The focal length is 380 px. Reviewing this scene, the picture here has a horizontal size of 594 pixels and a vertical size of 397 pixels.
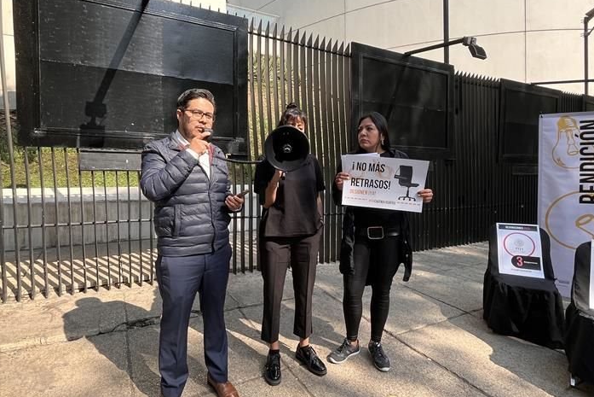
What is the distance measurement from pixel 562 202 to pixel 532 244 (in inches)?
51.4

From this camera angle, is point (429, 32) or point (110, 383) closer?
point (110, 383)

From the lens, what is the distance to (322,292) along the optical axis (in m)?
4.81

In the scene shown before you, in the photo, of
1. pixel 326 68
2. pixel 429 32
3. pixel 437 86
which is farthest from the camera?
pixel 429 32

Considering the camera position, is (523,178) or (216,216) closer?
(216,216)

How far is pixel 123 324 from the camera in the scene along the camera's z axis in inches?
142

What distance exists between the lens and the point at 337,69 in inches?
243

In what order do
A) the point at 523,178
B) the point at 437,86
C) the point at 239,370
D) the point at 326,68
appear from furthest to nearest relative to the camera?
the point at 523,178, the point at 437,86, the point at 326,68, the point at 239,370

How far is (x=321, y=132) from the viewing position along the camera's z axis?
602cm

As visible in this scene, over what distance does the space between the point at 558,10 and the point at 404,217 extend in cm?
1751

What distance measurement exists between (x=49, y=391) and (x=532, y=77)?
61.6 ft

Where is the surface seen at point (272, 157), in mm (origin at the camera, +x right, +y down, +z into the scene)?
(-169, -263, 2492)

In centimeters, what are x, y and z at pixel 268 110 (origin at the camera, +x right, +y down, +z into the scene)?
(-42, -126, 553)

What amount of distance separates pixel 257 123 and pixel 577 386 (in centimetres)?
455

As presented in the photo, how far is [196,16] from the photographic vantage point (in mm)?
4848

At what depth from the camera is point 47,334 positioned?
3.34 meters

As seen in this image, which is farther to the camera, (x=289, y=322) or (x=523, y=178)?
(x=523, y=178)

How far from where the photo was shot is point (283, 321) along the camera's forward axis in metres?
3.88

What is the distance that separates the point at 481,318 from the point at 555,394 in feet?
4.57

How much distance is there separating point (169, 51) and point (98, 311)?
3.17 metres

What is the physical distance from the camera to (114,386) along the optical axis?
2.59 meters

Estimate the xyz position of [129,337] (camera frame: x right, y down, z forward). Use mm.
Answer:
(-1567, 1301, 3366)

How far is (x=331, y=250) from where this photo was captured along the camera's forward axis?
20.5ft
